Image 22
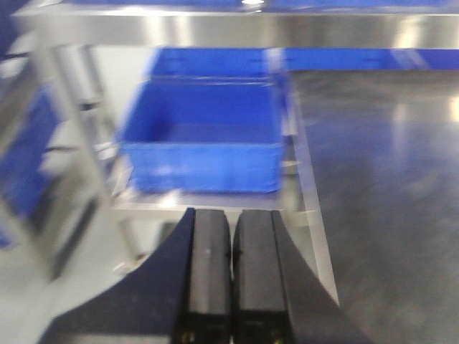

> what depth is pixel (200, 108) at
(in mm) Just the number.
1085
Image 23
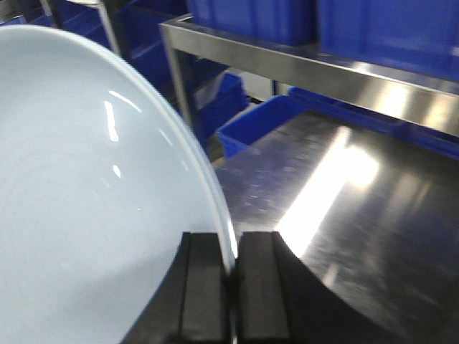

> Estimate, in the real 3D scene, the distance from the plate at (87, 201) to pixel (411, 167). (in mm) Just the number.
488
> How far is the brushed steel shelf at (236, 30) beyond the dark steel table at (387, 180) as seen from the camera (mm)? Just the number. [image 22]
144
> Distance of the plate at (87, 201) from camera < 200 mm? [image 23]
yep
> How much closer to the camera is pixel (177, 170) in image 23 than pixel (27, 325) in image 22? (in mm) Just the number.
969
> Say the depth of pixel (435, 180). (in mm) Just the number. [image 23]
487
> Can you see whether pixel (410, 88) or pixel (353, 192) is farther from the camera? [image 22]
pixel (410, 88)
